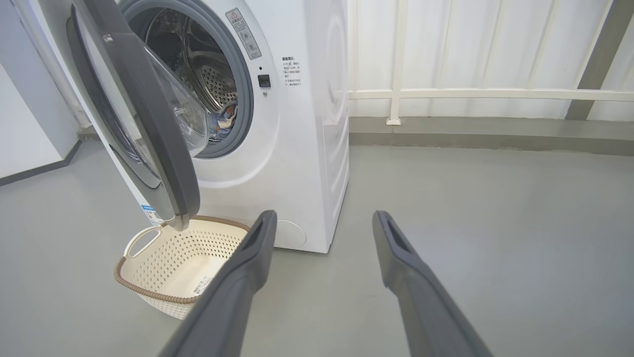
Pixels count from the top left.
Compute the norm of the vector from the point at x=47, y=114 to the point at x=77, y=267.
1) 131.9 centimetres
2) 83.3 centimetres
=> 1) 131.9 centimetres
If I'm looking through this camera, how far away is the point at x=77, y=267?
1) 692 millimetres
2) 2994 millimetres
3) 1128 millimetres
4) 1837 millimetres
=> 1) 692 millimetres
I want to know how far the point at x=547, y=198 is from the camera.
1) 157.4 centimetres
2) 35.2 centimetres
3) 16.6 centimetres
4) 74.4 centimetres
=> 4) 74.4 centimetres
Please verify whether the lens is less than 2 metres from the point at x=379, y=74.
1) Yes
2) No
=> 1) Yes
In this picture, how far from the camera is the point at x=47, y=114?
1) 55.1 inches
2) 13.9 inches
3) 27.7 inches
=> 1) 55.1 inches
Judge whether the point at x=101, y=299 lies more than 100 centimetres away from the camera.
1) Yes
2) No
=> 2) No
